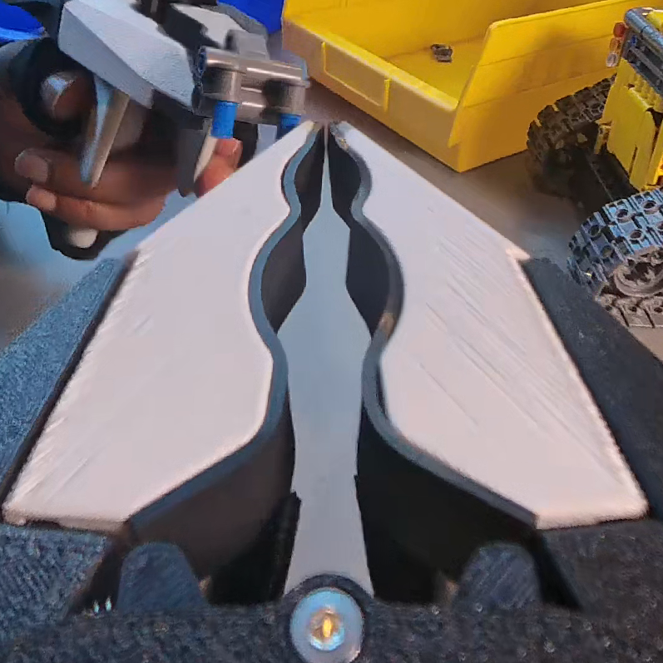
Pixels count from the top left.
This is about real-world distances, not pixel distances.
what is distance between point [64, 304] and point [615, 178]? 325 mm.
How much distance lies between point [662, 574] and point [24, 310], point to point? 305 mm.
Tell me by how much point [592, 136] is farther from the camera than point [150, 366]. 302 mm.
